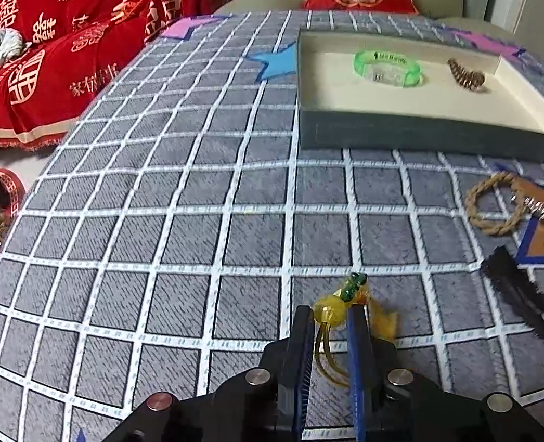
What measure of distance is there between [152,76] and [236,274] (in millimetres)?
317

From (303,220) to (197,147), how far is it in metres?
0.113

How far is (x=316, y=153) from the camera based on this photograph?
234mm

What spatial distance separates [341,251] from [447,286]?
0.065 metres

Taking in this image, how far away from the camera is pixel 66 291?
17.5 centimetres

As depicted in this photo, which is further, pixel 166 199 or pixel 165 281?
pixel 166 199

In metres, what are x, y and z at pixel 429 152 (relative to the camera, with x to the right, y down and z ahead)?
(0.123, -0.056, 0.229)

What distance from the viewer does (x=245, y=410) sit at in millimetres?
63

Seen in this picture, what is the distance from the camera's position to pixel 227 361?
0.473 ft

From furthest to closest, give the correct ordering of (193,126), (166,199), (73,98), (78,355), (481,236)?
(73,98) > (193,126) > (166,199) > (481,236) > (78,355)

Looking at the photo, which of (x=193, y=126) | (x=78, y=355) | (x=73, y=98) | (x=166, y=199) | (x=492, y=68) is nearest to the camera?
(x=78, y=355)

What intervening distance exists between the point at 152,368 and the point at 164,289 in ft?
0.149

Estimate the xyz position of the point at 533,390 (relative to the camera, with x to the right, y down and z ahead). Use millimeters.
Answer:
(133, 91, 109)

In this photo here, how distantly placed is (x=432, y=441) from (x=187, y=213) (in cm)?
18.8

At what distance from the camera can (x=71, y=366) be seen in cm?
14.3

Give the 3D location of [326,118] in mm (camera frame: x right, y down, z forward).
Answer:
(37, -73, 217)

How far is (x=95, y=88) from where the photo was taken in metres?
1.023

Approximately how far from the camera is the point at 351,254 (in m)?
0.177

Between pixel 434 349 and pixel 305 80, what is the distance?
0.903 feet

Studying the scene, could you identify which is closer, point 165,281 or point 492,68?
point 165,281

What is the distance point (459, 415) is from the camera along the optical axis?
52mm

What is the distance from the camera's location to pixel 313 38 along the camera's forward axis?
35.4cm

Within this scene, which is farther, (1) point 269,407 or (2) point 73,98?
(2) point 73,98
